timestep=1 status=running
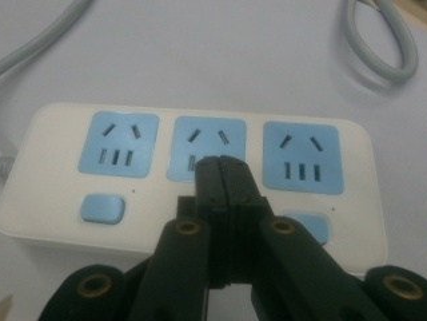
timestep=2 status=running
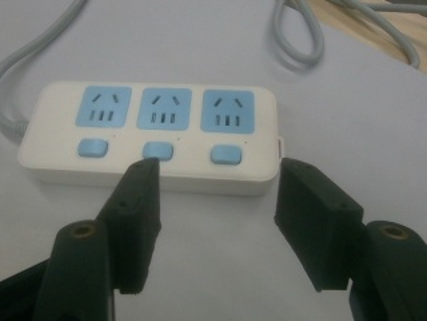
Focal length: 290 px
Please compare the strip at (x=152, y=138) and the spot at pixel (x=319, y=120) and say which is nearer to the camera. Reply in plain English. In the comparison between the strip at (x=152, y=138) and the spot at pixel (x=319, y=120), the closer to the camera is the strip at (x=152, y=138).
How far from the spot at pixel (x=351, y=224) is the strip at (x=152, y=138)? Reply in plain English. From the strip at (x=152, y=138) to the spot at pixel (x=351, y=224) it is 13.6 centimetres.
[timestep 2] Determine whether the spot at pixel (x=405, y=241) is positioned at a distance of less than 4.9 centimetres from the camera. no
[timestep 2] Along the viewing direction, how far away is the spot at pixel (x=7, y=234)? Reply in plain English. The camera is separated from the spot at pixel (x=7, y=234) by 18.4 centimetres.
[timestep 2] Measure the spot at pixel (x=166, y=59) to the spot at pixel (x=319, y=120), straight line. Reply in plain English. From the spot at pixel (x=166, y=59) to the spot at pixel (x=319, y=120) it is 13.9 centimetres.
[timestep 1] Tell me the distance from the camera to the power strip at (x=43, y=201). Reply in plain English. The picture puts the power strip at (x=43, y=201) at a depth of 12.4 centimetres.
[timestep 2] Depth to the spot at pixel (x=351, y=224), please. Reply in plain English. Judging by eye, the spot at pixel (x=351, y=224) is 7.3 centimetres from the camera.
